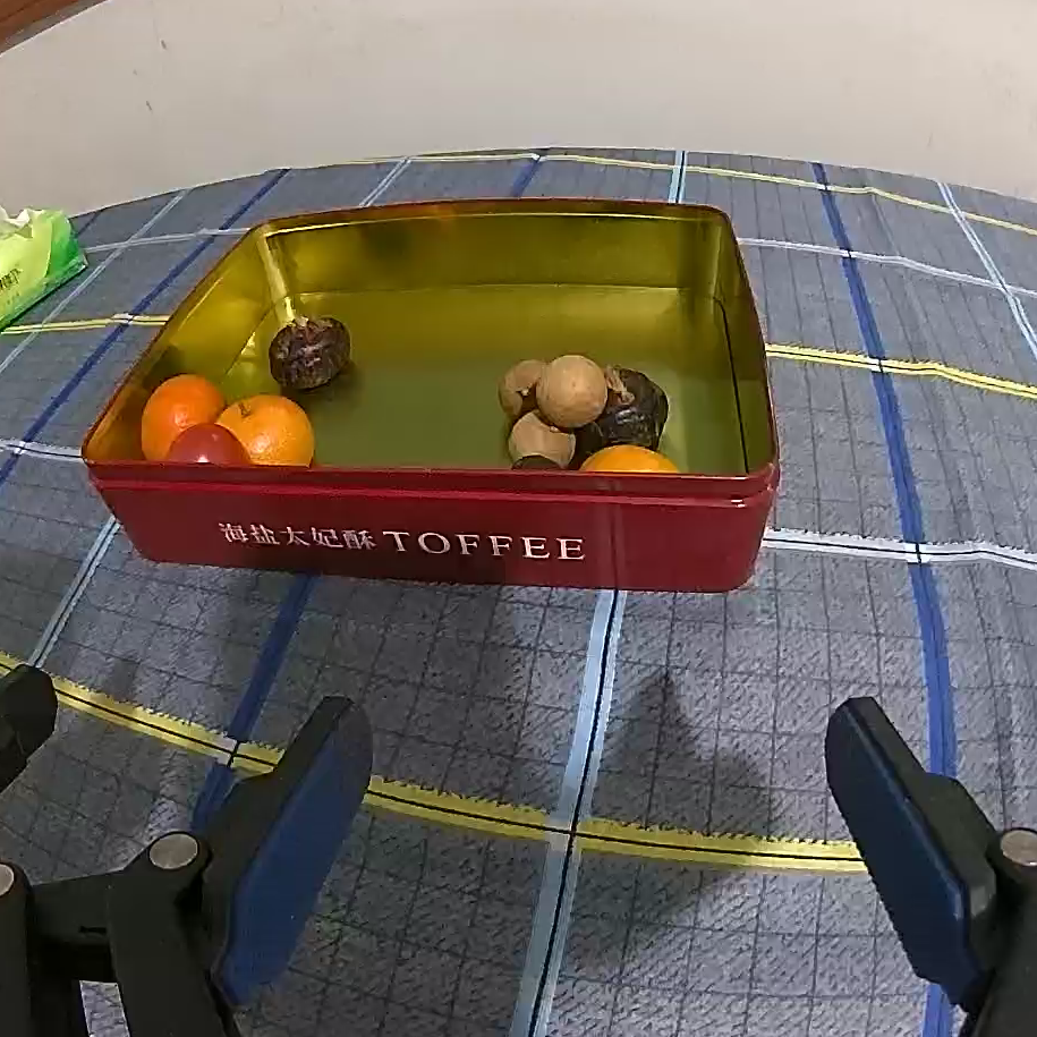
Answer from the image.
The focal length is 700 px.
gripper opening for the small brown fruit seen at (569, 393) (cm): 2
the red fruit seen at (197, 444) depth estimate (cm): 20
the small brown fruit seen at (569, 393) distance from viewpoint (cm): 22
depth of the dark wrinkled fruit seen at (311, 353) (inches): 11
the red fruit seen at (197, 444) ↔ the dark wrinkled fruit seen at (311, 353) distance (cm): 9
